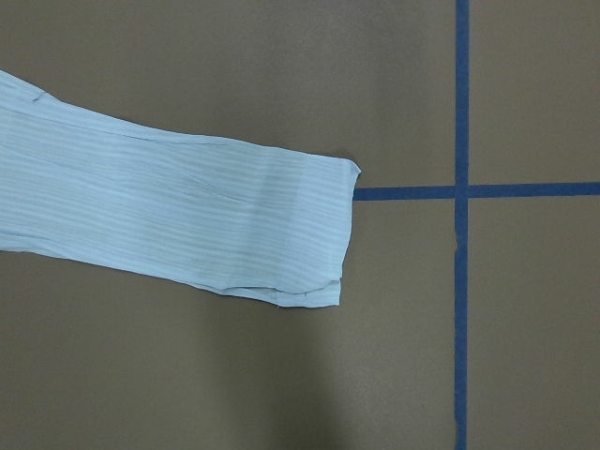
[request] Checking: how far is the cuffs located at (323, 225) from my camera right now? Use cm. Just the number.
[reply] 34.1
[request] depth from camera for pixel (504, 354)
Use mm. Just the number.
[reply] 340
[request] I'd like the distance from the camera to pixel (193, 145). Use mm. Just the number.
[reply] 349
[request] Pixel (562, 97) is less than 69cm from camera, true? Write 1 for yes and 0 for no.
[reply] 1
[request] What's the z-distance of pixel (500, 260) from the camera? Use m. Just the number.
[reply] 0.336
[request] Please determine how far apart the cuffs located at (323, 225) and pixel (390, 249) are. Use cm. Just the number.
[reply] 5.6
